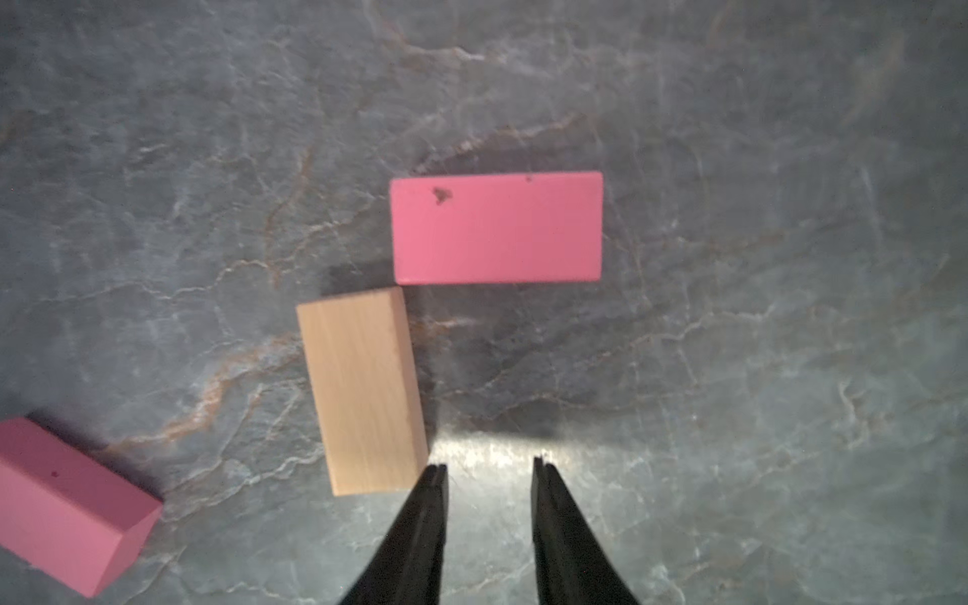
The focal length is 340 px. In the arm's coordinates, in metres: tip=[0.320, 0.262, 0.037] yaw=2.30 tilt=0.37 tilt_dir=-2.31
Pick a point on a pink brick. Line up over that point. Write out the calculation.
Pink brick: pixel (497, 228)
Going straight down, the gripper lands at: (489, 442)
Offset right in the picture ≈ 0.003 m
Offset up in the picture ≈ 0.069 m
Picture right, in the arm's axes = (cos(yaw), sin(yaw)) = (cos(2.30), sin(2.30)) = (-0.666, 0.746)
Picture up, in the arm's axes = (-sin(yaw), cos(yaw)) = (-0.746, -0.666)
Move = offset right · picture right + offset up · picture up = 0.003 · (-0.666, 0.746) + 0.069 · (-0.746, -0.666) = (-0.053, -0.044) m
Goal = tip + move = (0.320, 0.262) + (-0.053, -0.044) = (0.267, 0.218) m
Length of the move = √((-0.053)² + (-0.044)²) = 0.069 m
Lined up to begin with (within 0.02 m)? 0.069 ≥ 0.02, so no
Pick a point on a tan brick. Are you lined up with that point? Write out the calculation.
Tan brick: pixel (364, 390)
Going straight down, the gripper lands at: (489, 442)
Offset right in the picture ≈ -0.039 m
Offset up in the picture ≈ 0.023 m
Picture right, in the arm's axes = (cos(yaw), sin(yaw)) = (cos(2.30), sin(2.30)) = (-0.666, 0.746)
Picture up, in the arm's axes = (-sin(yaw), cos(yaw)) = (-0.746, -0.666)
Move = offset right · picture right + offset up · picture up = -0.039 · (-0.666, 0.746) + 0.023 · (-0.746, -0.666) = (0.009, -0.044) m
Goal = tip + move = (0.320, 0.262) + (0.009, -0.044) = (0.329, 0.218) m
Length of the move = √(0.009² + (-0.044)²) = 0.045 m
Lined up (within 0.02 m)? 0.045 ≥ 0.02, so no
